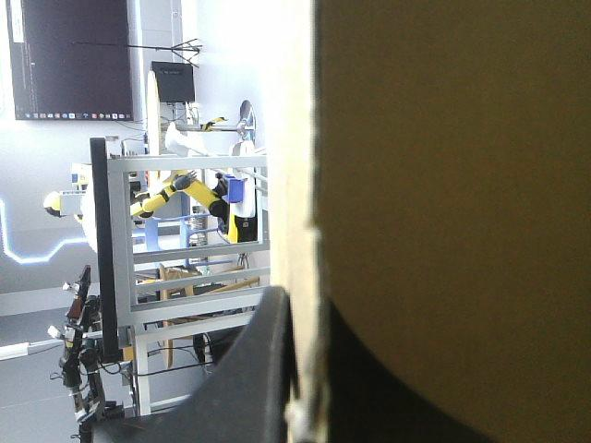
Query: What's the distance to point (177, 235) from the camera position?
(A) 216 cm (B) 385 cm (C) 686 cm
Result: B
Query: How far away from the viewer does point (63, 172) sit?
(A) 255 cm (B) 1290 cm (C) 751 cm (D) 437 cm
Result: D
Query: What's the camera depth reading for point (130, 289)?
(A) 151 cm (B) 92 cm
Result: A
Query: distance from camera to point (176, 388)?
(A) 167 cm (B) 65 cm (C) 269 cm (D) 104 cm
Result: C
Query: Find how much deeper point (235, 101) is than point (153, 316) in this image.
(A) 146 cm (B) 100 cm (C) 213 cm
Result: C
